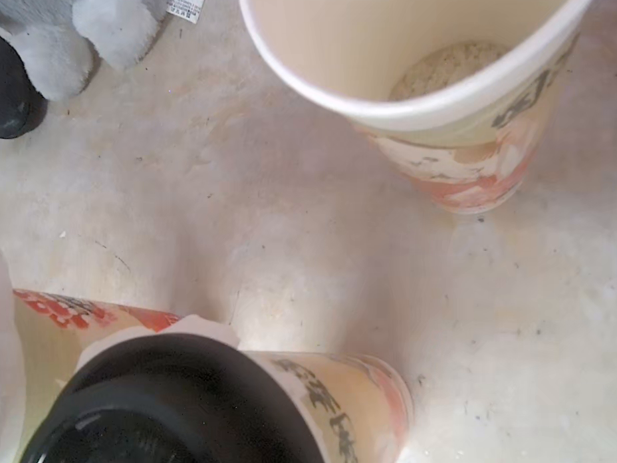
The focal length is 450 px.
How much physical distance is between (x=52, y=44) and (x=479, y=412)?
1.251 ft

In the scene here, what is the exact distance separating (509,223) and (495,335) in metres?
0.06

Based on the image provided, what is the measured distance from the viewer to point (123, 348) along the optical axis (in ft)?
0.34

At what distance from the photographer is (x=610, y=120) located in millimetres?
240

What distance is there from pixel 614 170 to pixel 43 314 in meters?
0.28

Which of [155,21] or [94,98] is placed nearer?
[155,21]

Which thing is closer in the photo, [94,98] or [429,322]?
[429,322]

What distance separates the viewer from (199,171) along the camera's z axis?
0.34 meters

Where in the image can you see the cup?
(341, 420)

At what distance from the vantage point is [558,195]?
0.24 m

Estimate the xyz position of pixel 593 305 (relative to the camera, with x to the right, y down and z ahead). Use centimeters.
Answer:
(14.0, 3.6, 22.6)

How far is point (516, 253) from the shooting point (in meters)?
0.24

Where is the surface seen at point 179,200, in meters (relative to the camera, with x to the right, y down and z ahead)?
(-0.099, -0.020, 0.339)

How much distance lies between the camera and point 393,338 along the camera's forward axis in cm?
26.0

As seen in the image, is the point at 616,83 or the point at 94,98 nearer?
the point at 616,83

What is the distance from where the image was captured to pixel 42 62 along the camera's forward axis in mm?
358

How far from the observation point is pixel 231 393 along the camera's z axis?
92mm
